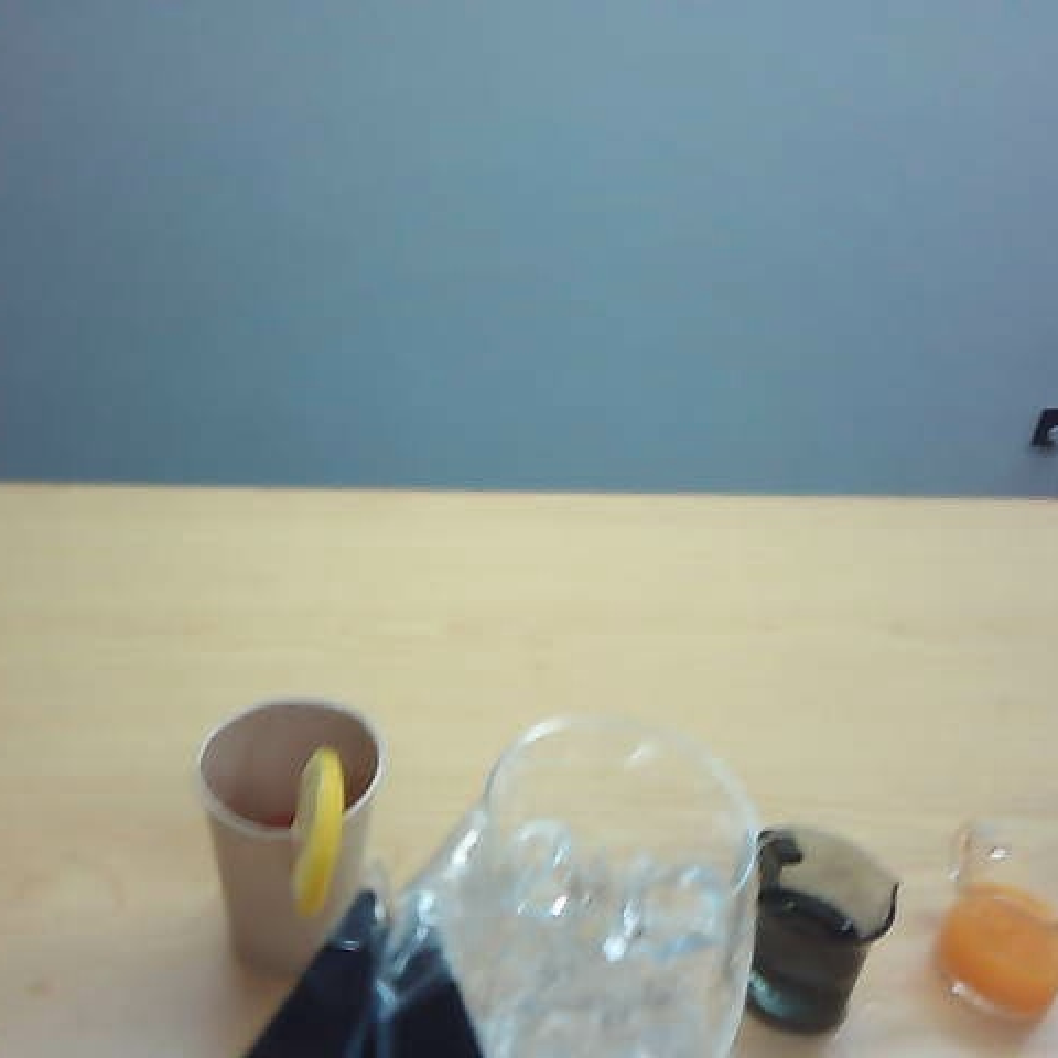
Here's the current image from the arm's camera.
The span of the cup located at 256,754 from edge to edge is 6 cm.
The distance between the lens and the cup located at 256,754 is 43 cm.
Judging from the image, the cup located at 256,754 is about 11 cm long.
